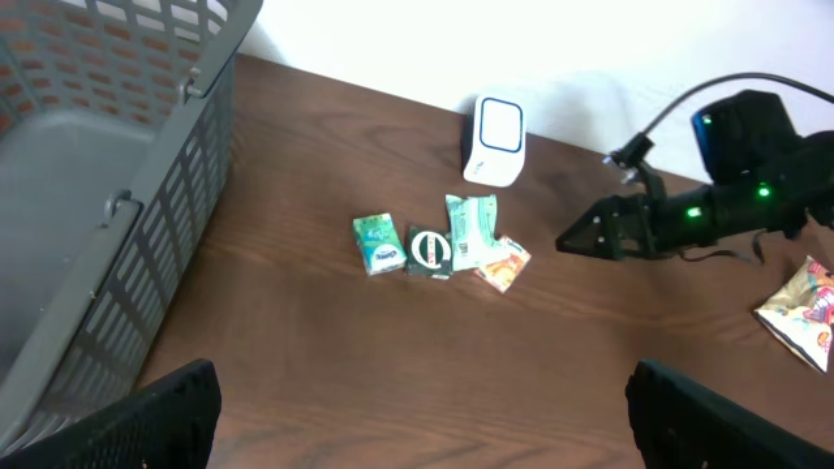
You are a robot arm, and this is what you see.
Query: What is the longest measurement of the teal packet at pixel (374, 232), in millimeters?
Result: About 76 mm
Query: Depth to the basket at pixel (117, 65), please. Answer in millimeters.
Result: About 471 mm
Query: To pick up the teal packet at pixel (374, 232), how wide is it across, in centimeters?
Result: About 5.2 cm
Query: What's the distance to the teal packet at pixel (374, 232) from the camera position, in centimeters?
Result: About 55.7 cm
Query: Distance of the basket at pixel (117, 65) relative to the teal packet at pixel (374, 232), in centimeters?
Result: About 34.8 cm
